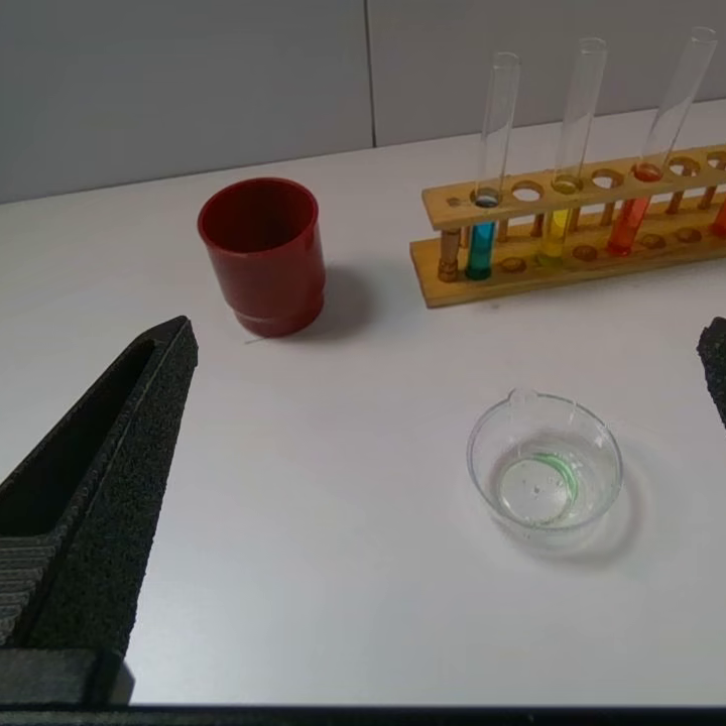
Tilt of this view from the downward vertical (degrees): 37°
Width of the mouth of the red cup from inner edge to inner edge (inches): 3 inches
